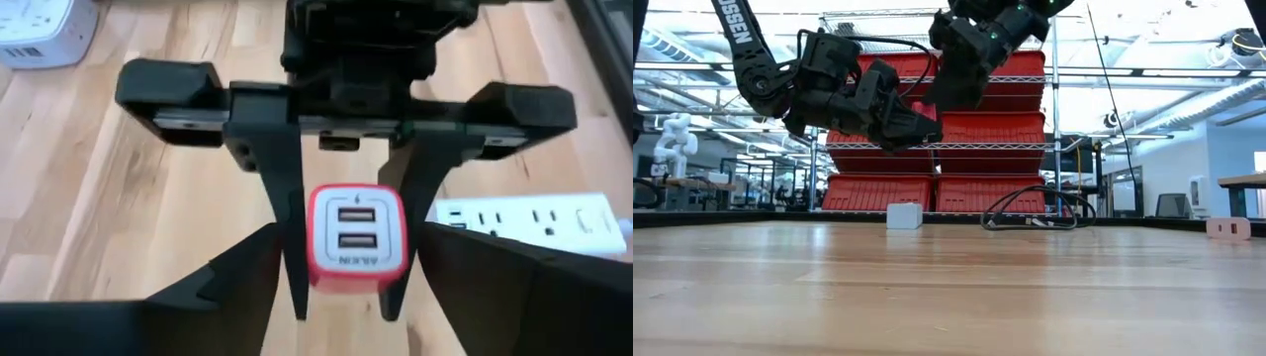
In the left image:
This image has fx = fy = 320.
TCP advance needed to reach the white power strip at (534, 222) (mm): 115
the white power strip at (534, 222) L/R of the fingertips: right
